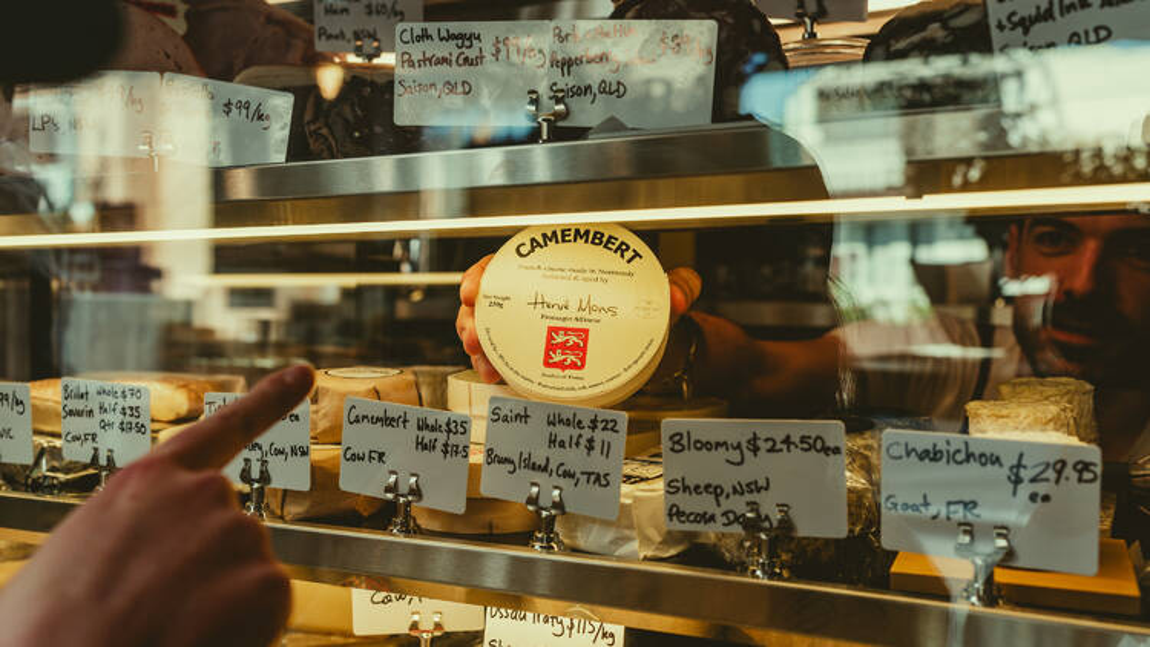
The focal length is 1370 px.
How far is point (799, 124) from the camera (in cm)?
66.3
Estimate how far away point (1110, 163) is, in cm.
63.9
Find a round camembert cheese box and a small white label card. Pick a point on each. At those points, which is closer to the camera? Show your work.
Round camembert cheese box: pixel (574, 313), depth ≈ 80.1 cm
Small white label card: pixel (992, 497), depth ≈ 64.9 cm
Depths: 64.9 < 80.1
Answer: small white label card
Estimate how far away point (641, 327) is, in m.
0.79
